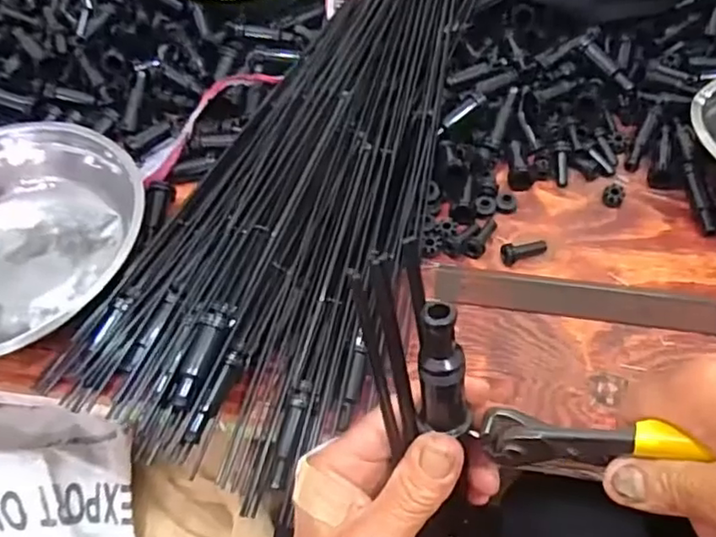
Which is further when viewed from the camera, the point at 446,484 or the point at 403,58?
the point at 403,58

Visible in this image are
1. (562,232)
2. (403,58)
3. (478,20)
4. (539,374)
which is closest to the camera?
(539,374)

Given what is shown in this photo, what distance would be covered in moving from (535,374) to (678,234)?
185 mm

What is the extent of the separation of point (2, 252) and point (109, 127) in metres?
0.155

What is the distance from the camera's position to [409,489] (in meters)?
0.255

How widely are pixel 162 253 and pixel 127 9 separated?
33.0 cm

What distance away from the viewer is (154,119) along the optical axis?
0.668 metres

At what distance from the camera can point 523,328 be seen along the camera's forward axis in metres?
0.493

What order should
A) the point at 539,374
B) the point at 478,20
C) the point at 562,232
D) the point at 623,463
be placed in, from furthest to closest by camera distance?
the point at 478,20 > the point at 562,232 > the point at 539,374 > the point at 623,463

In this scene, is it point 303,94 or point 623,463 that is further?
point 303,94

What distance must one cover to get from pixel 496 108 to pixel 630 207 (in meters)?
0.153

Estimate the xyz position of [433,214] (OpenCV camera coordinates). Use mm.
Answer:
(68, -47, 556)

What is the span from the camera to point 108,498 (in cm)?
86.2

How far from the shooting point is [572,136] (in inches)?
22.55

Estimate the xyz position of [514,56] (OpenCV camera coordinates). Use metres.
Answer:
(0.156, -0.207, 0.628)

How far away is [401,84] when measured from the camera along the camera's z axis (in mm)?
582

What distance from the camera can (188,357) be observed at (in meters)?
0.459

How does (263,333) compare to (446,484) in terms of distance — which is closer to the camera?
(446,484)

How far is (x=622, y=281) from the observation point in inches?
19.78

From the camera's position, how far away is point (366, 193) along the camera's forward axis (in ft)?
1.755

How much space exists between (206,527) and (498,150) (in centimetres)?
61.8

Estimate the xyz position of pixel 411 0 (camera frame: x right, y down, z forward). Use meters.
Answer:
(0.054, -0.257, 0.627)

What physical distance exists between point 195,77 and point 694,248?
49.5 cm
